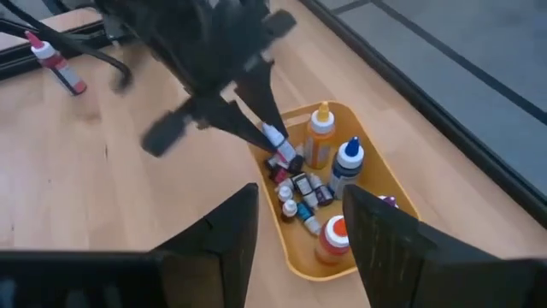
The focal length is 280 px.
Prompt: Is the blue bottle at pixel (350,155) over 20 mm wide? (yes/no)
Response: Yes

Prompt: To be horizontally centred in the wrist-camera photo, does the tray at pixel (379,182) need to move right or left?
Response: Left

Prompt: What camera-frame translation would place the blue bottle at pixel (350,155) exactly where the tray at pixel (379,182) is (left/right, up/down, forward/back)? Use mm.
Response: Right: 44 mm / down: 34 mm / forward: 35 mm

